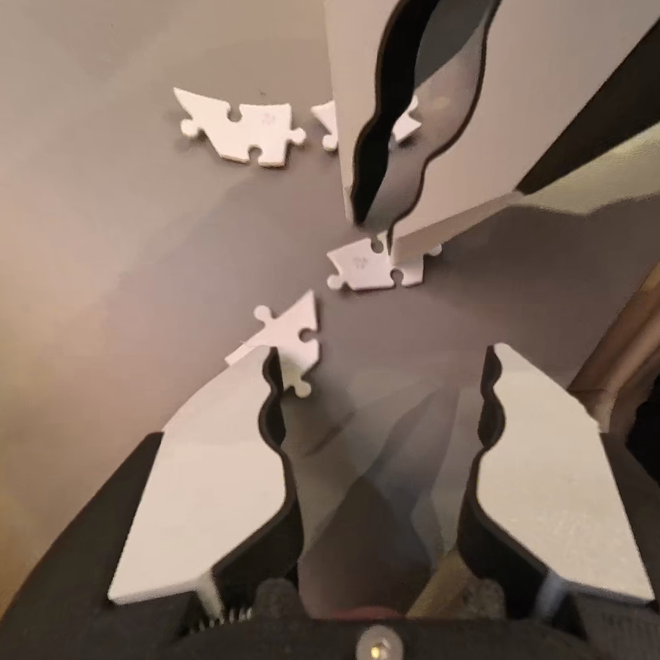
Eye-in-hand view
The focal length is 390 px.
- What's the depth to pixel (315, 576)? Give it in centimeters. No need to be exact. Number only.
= 14
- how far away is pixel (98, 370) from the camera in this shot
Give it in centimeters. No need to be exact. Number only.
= 15
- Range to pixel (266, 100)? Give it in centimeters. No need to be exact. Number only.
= 17
